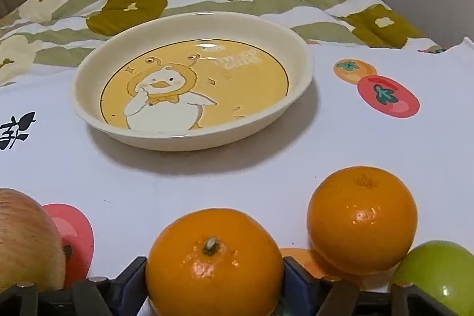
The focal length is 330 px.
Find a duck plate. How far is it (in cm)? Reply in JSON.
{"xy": [194, 80], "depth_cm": 27.7}
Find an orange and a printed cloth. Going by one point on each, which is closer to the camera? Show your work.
Orange: pixel (214, 274), depth ≈ 11.0 cm
Printed cloth: pixel (405, 161), depth ≈ 20.8 cm
Comparison: 11.0 < 20.8
Answer: orange
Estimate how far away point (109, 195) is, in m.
0.212
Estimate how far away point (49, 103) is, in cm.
29.5
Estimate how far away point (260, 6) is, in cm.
71.7
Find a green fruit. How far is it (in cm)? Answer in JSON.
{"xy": [443, 283], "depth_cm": 10.7}
